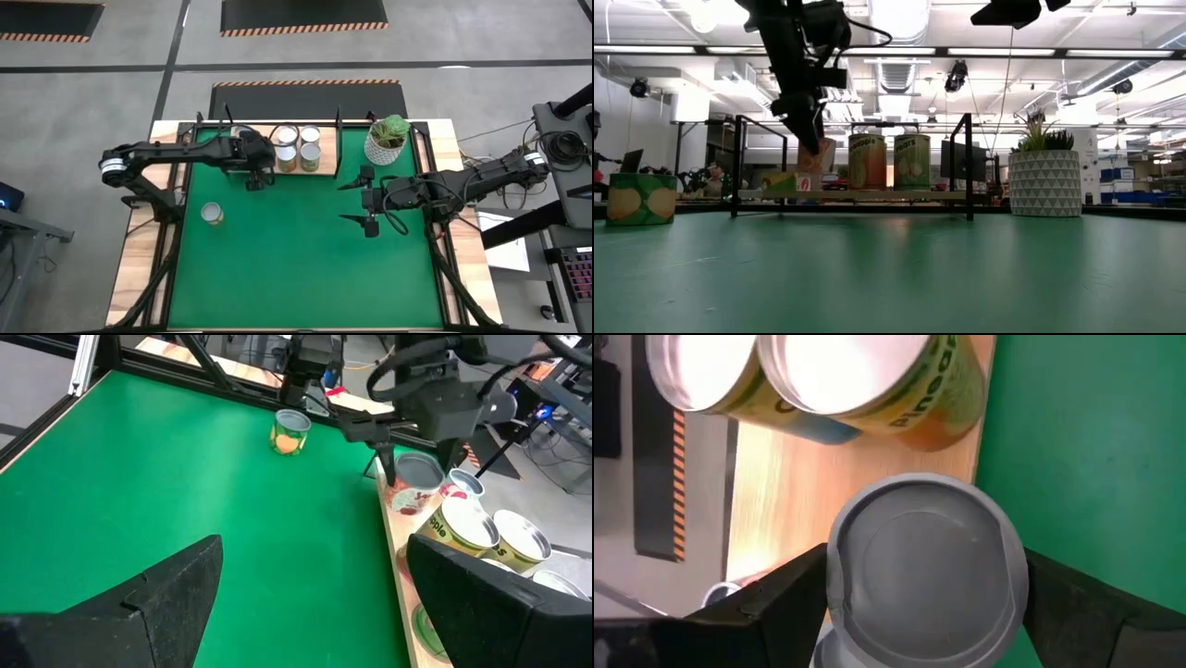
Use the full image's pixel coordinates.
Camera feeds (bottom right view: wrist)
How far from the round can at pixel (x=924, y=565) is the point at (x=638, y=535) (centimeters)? 257.6 cm
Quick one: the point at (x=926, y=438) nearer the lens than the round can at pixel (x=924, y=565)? No
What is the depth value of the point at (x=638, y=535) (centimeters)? 200.1 cm
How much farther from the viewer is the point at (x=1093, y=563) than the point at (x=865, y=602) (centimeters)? 9.3 cm
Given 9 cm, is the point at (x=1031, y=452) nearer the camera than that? No
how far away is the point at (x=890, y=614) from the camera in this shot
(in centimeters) 9.9 cm
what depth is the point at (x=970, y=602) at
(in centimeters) 9.5 cm
